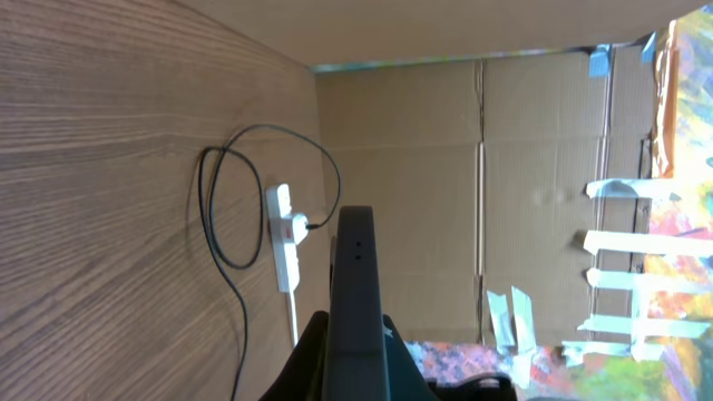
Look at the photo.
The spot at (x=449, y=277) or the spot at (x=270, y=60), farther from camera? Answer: The spot at (x=449, y=277).
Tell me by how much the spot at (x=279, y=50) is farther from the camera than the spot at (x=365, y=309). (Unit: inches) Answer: ~25.6 inches.
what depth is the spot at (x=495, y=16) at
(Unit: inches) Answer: ~23.0 inches.
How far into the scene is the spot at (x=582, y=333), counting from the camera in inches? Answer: ~41.3 inches.
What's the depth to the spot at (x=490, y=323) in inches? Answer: ~42.5 inches.
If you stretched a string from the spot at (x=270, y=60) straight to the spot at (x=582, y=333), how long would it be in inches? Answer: ~43.8 inches.
